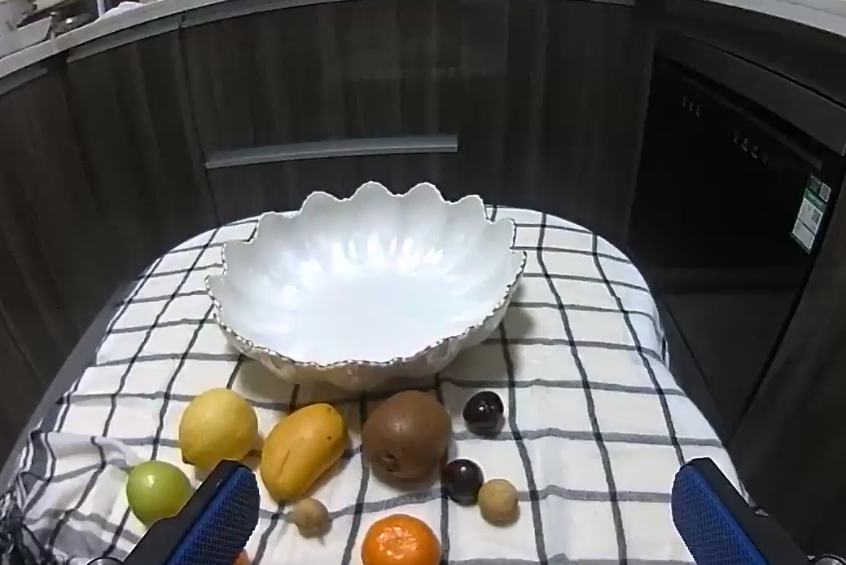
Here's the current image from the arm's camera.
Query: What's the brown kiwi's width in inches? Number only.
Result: 2.2
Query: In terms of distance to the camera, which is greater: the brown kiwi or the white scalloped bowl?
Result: white scalloped bowl
